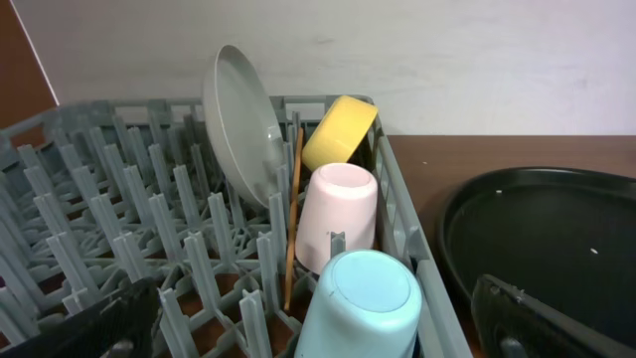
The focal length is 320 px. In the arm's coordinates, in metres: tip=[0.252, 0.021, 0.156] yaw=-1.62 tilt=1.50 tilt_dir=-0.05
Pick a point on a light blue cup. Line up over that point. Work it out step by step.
Light blue cup: at (365, 306)
Going straight down, the gripper lands: below the image
Gap right in the image ≈ 0.024 m
Gap up in the image ≈ 0.045 m
Image right, in the arm's axes = (cos(yaw), sin(yaw)) = (cos(-1.62), sin(-1.62)) = (-0.049, -0.999)
Image up, in the arm's axes = (-sin(yaw), cos(yaw)) = (0.999, -0.049)
Move = gap right × image right + gap up × image up = 0.024 × (-0.049, -0.999) + 0.045 × (0.999, -0.049) = (0.044, -0.026) m
Goal = tip + move = (0.252, 0.021) + (0.044, -0.026) = (0.296, -0.005) m
Distance to move = √(0.044² + (-0.026)²) = 0.051 m
Already lined up (within 0.02 m)? 0.051 ≥ 0.02, so no
